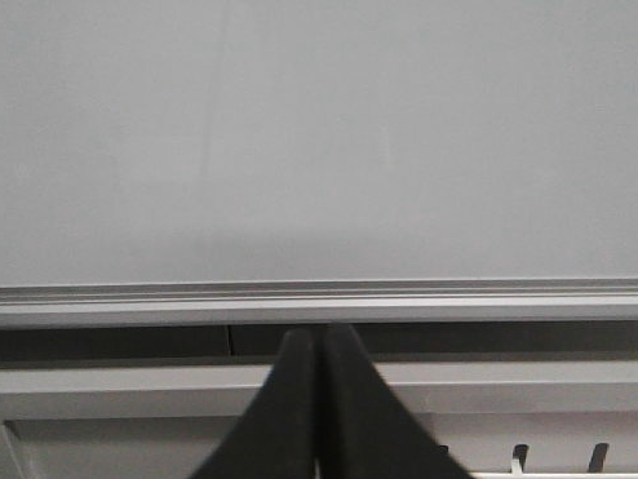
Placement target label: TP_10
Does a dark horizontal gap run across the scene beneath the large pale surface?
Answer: Yes, a dark horizontal gap runs across the scene beneath the pale surface.
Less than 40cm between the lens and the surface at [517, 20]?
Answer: yes
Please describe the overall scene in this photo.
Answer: A plain, pale grey surface fills the upper part of the view, with horizontal metallic-looking strips and a dark gap running across below it. A blurred, dark, tapering shape rises from the bottom centre. Small dark objects are partly visible near the lower right edge.
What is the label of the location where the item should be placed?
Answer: The placement location is labelled TP_10.
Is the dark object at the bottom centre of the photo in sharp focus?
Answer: No, the dark object at the bottom centre is blurred.
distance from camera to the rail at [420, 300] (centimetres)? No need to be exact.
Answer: 26
